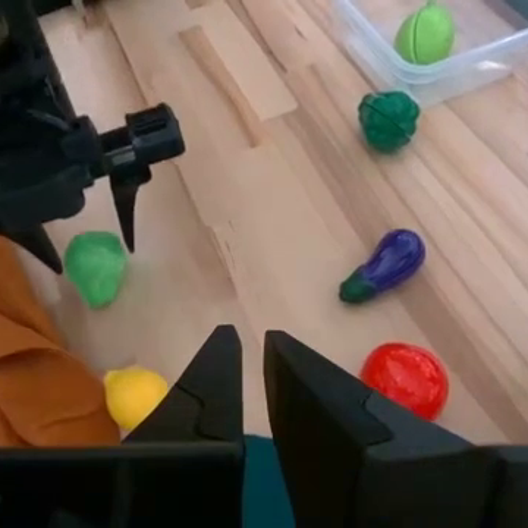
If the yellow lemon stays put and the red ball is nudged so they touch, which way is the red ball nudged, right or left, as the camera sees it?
left
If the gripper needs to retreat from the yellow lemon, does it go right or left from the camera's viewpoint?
right
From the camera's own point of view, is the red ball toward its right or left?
right
